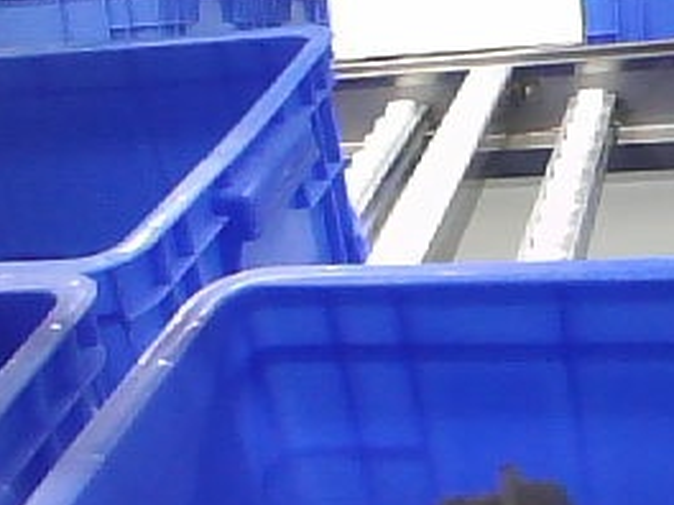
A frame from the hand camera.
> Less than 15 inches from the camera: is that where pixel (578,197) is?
No.
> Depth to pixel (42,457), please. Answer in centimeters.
48.5 centimeters.
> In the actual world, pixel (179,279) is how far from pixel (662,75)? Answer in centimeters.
64.5 centimeters.
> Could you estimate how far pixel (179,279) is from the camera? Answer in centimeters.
59.4 centimeters.
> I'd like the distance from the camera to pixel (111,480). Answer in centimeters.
41.7 centimeters.
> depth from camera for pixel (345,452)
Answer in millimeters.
528 millimeters.
